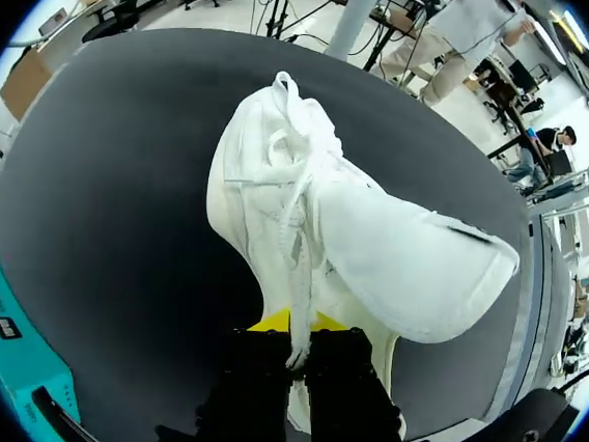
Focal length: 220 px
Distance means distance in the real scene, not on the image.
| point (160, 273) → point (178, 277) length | 2.4 centimetres. |
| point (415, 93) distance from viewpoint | 150.5 centimetres. |
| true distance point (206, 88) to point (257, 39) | 18.5 centimetres. |
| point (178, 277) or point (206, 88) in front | Point (178, 277). |
